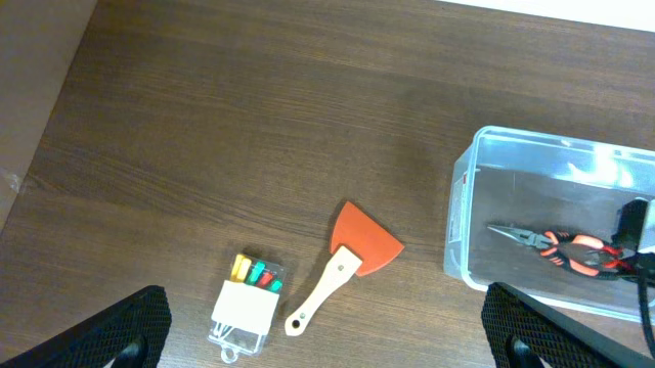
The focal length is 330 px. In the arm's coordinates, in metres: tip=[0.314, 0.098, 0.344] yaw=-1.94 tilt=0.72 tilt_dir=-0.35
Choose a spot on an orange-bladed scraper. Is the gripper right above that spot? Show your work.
Orange-bladed scraper: pixel (364, 246)
Where the gripper would land: (331, 279)
Offset right in the picture ≈ 0.044 m
Offset up in the picture ≈ 0.043 m
Picture right, in the arm's axes = (cos(yaw), sin(yaw)) = (cos(-1.94), sin(-1.94)) = (-0.361, -0.933)
Picture up, in the arm's axes = (-sin(yaw), cos(yaw)) = (0.933, -0.361)
Move = offset right × picture right + offset up × picture up = 0.044 × (-0.361, -0.933) + 0.043 × (0.933, -0.361) = (0.024, -0.057) m
Goal = tip + move = (0.314, 0.098) + (0.024, -0.057) = (0.338, 0.041) m
Distance to move = √(0.024² + (-0.057)²) = 0.062 m
Lined up (within 0.02 m)? 0.062 ≥ 0.02, so no
